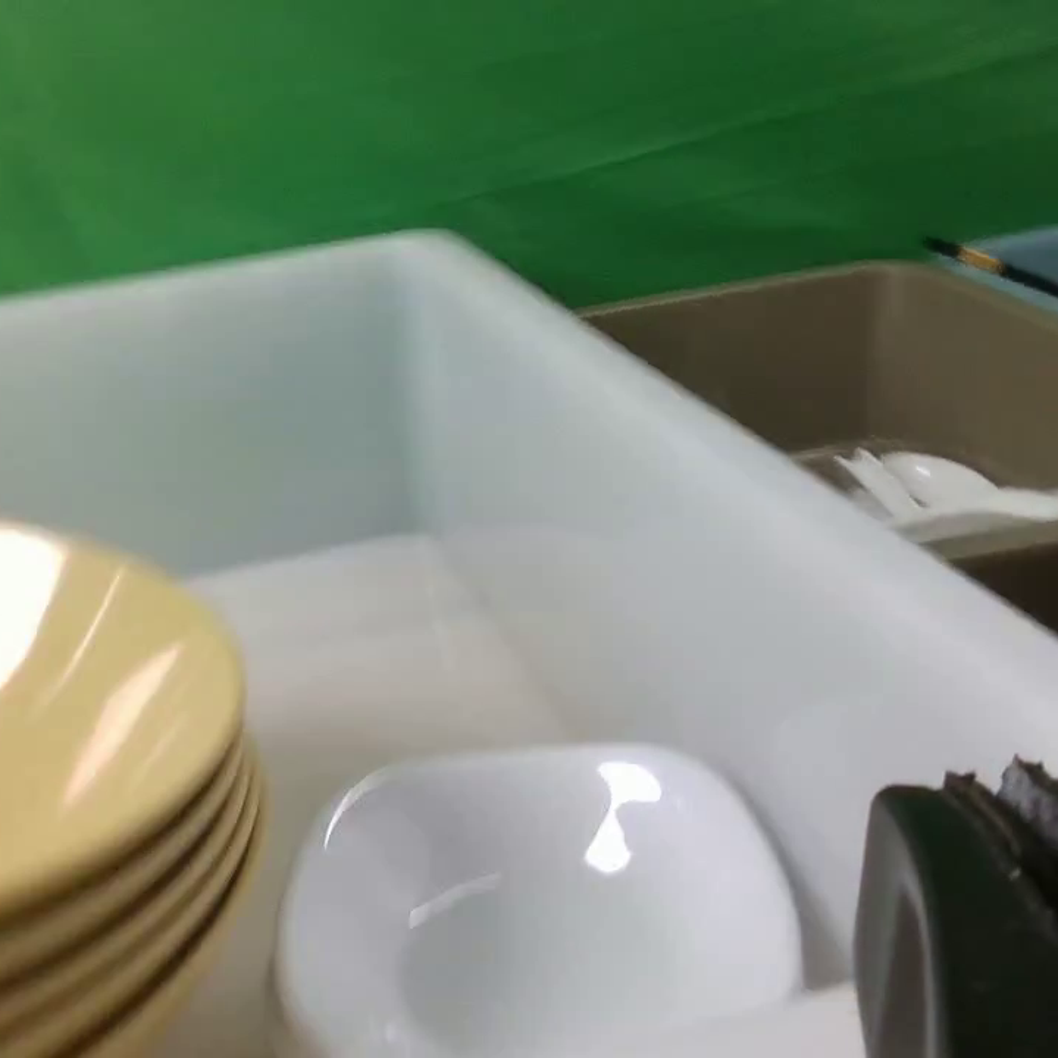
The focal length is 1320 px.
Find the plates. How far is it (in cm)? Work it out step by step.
Location: (545, 882)
Opposite edges: (282, 915), (789, 887)
Size in the image = sqrt((789 - 282)**2 + (915 - 887)**2) = 508 px
Real size ~ 13.2 cm
Distance from the camera = focal length * real size / size in the image = 1320 * 13.2 / 508 = 34.3 cm
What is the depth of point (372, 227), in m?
0.62
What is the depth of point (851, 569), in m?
0.31
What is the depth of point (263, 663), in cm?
56.7
